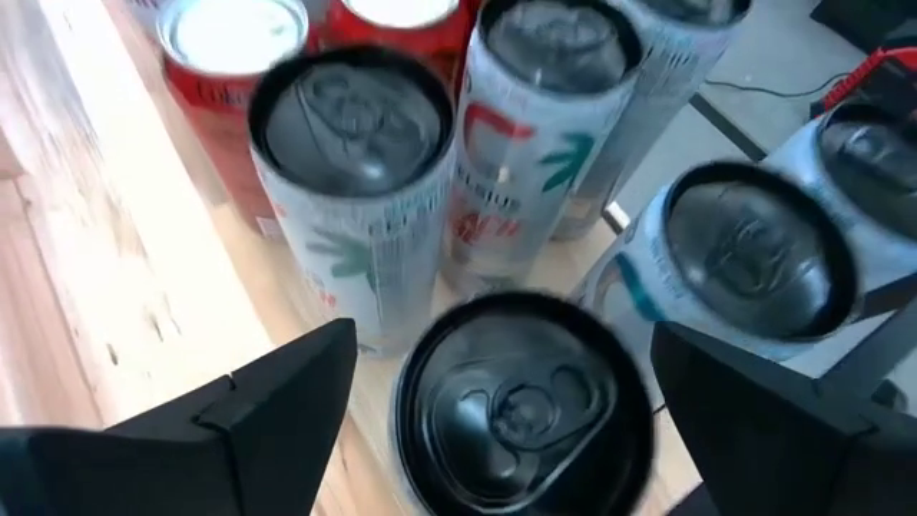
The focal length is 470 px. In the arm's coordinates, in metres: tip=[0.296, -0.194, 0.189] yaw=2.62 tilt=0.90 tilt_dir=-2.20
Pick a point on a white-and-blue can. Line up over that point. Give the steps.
White-and-blue can: pixel (523, 409)
Spot straight below the gripper: (488, 373)
Error right in the picture ≈ 0.009 m
Error up in the picture ≈ -0.010 m
Picture right, in the arm's axes = (cos(yaw), sin(yaw)) = (cos(2.62), sin(2.62)) = (-0.867, 0.498)
Picture up, in the arm's axes = (-sin(yaw), cos(yaw)) = (-0.498, -0.867)
Move = error right * picture right + error up * picture up = 0.009 * (-0.867, 0.498) + (-0.010) * (-0.498, -0.867) = (-0.003, 0.013) m
New position = tip + move = (0.296, -0.194) + (-0.003, 0.013) = (0.293, -0.181) m
Distance to move = sqrt((-0.003)^2 + 0.013^2) = 0.013 m
Lined up to begin with (within 0.02 m)? 0.013 < 0.02, so yes
